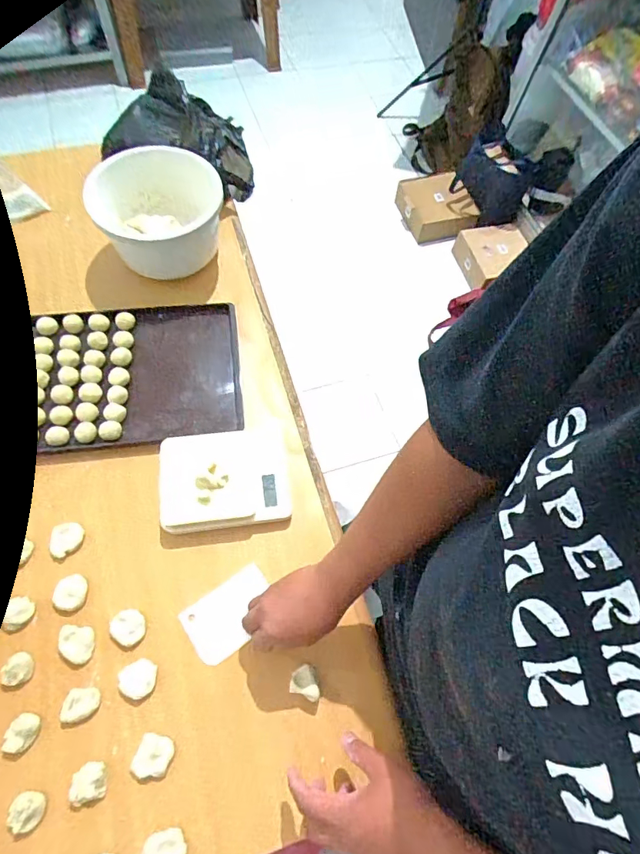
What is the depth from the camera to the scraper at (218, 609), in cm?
58.9
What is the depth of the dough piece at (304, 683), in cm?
54.6
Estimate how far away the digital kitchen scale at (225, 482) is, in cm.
64.4
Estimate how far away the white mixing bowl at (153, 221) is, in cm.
80.2
